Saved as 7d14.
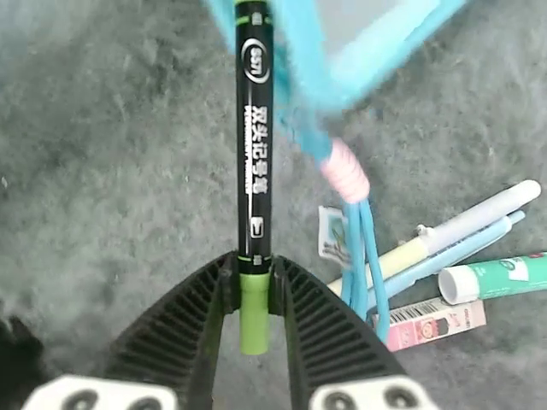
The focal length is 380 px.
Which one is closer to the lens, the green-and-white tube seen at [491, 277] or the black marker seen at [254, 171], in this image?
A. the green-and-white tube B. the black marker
B
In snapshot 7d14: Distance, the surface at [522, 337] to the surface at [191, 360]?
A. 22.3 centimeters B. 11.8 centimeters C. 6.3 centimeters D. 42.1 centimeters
A
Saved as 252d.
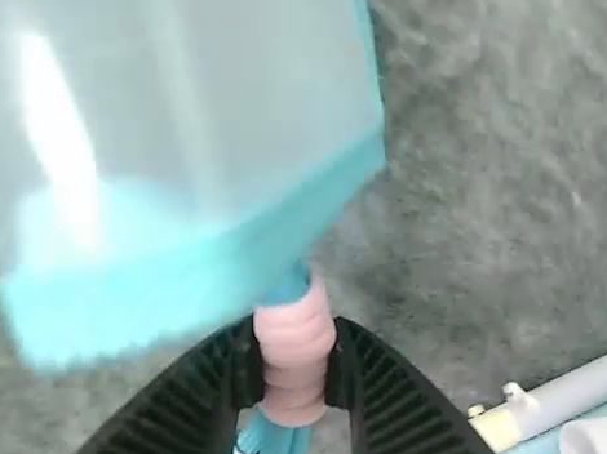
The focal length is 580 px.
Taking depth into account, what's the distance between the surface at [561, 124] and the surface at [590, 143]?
1.1 centimeters.
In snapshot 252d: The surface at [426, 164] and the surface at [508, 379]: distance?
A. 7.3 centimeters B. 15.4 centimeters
A
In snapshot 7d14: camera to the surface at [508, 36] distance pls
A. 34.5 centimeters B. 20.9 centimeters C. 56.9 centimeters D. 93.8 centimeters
B
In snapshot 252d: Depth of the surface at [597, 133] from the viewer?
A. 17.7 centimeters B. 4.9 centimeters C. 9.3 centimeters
A
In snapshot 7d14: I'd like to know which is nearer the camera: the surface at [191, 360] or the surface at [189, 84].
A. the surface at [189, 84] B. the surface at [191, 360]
B
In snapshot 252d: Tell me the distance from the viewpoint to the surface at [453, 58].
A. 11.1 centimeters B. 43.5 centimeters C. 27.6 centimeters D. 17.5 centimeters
D
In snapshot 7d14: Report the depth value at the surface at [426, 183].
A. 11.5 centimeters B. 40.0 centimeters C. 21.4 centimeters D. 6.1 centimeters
C
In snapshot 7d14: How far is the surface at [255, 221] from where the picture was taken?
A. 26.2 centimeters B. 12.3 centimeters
B
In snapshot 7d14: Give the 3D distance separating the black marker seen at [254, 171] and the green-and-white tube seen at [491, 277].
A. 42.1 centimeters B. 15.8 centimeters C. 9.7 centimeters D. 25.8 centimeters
B
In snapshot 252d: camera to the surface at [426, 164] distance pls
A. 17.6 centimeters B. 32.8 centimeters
A
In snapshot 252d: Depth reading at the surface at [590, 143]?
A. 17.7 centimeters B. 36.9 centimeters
A
